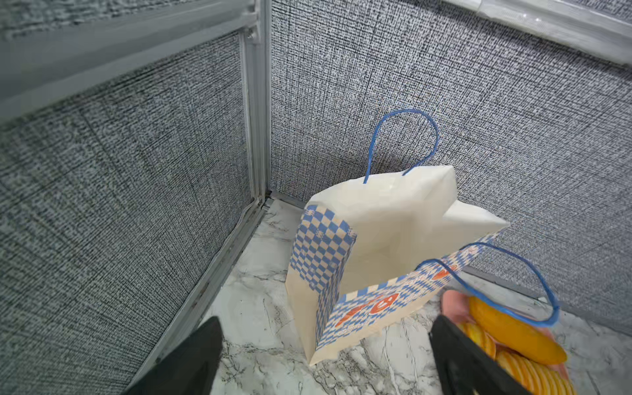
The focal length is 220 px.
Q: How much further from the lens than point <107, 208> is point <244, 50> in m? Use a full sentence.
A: Depth-wise, point <244, 50> exceeds point <107, 208> by 0.141 m.
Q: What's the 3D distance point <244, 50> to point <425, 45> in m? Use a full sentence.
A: Point <244, 50> and point <425, 45> are 0.308 m apart.
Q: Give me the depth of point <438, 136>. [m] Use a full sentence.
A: Seen from the camera, point <438, 136> lies at a depth of 0.435 m.
